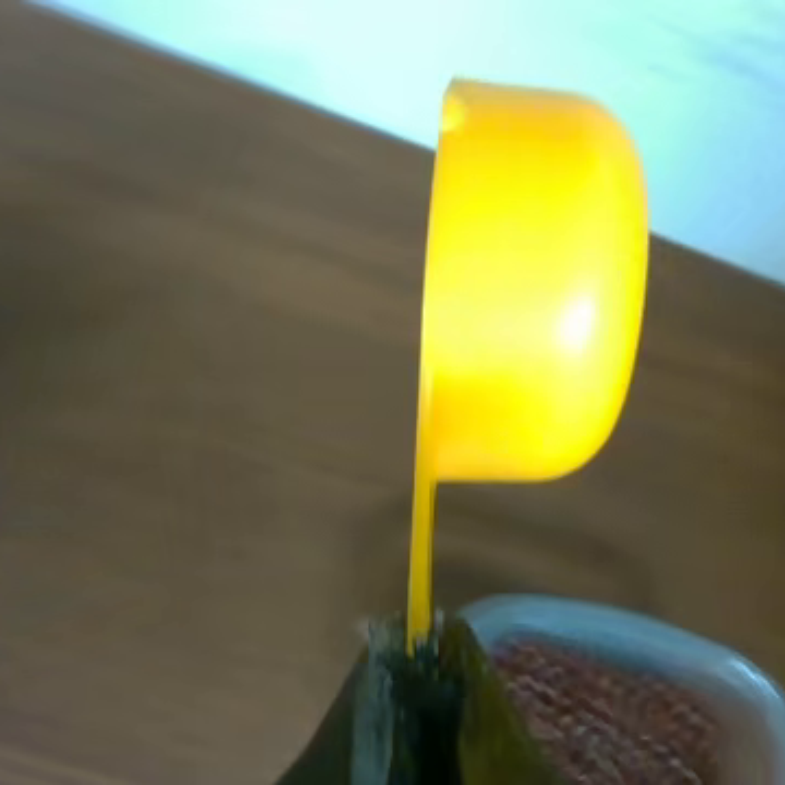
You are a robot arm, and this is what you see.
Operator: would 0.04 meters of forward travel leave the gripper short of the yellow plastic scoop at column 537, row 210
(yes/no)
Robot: No
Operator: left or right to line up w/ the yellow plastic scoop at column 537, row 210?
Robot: Right
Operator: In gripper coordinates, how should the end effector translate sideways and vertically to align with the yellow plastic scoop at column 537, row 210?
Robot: Right 0.015 meters / up 0.053 meters
